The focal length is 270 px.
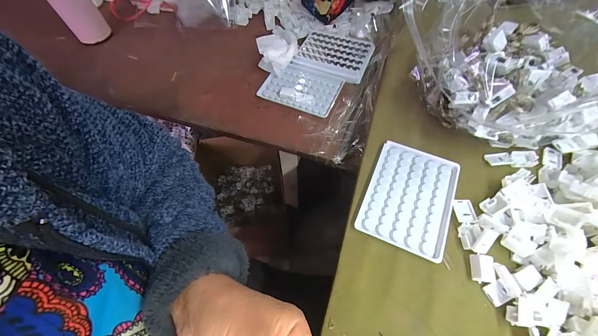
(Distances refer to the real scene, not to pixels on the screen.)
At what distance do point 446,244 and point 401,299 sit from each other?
7.6 cm

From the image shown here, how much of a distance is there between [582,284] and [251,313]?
29.2cm

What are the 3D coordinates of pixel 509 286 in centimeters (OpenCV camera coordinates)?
(20.3, 11.5, 25.9)

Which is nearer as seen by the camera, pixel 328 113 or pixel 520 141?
pixel 520 141

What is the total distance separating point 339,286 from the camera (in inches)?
10.69

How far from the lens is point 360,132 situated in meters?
0.411

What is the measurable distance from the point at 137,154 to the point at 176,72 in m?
0.282

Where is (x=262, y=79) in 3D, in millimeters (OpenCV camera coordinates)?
(-64, -154, 465)

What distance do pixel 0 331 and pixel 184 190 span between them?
0.164 meters

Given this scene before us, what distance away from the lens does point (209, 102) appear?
0.466 metres

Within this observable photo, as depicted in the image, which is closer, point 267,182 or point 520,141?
point 520,141

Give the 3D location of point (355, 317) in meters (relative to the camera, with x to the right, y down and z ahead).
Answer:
(0.055, 0.146, 0.261)

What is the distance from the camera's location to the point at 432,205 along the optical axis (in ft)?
1.008

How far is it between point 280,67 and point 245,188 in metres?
0.684

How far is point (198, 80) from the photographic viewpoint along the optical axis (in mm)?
481

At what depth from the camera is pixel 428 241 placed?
28.7 cm

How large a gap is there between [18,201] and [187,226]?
11.8cm

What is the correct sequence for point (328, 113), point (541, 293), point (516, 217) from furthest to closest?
point (328, 113)
point (516, 217)
point (541, 293)

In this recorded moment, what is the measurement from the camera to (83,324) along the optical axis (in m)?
0.171

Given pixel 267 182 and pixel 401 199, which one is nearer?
pixel 401 199

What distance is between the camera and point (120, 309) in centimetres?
19.9

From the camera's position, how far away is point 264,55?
1.504 feet

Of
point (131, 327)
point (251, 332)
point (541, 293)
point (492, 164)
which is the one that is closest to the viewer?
point (251, 332)
